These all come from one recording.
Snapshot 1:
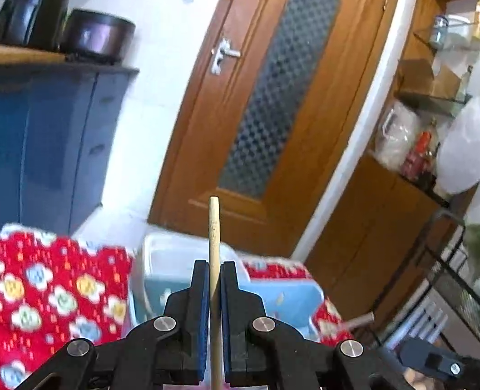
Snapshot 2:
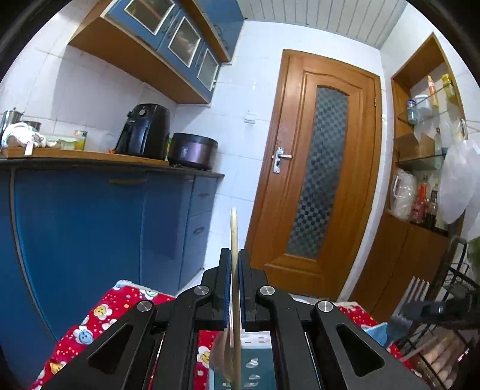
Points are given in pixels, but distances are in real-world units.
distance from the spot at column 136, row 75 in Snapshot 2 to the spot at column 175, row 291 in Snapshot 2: 1355 mm
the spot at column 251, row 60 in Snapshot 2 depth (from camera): 1165 mm
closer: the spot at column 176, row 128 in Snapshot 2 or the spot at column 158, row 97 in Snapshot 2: The spot at column 158, row 97 in Snapshot 2
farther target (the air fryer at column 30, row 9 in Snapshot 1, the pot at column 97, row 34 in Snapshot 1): The pot
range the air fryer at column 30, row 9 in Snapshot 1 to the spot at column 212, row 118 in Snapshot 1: 945 mm
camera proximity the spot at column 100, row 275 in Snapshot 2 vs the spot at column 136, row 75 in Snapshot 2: The spot at column 100, row 275 in Snapshot 2
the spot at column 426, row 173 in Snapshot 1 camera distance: 937 mm
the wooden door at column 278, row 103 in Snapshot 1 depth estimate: 1312 mm
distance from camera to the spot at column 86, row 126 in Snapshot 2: 645 mm
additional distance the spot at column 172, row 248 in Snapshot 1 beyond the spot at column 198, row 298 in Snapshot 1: 276 mm
